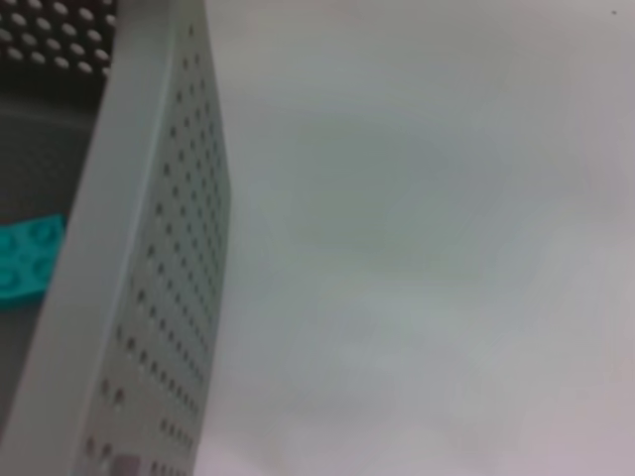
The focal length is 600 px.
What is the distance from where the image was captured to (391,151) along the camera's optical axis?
0.908 feet

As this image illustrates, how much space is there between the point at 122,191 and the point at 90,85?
7.19 inches

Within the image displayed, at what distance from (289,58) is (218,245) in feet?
0.415

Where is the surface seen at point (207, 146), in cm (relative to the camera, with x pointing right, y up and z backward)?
(-3.1, 2.9, -18.0)

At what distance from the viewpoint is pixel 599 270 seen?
25.6cm

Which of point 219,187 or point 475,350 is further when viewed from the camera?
point 475,350

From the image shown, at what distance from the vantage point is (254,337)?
0.240m

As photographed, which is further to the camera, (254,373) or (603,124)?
(603,124)

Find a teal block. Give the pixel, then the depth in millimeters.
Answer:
(25,269), 229 millimeters

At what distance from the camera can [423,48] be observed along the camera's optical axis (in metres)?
0.301

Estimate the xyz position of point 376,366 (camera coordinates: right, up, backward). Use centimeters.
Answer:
(2.5, -4.9, -23.7)

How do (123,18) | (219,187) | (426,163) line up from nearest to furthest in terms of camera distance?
(123,18) < (219,187) < (426,163)

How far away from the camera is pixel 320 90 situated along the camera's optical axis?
28.9cm

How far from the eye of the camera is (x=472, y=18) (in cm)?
31.0

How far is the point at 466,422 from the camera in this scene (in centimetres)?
22.9

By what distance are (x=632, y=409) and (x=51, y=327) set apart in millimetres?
224

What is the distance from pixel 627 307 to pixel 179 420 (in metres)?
0.186

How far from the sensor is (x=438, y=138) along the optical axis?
280 millimetres
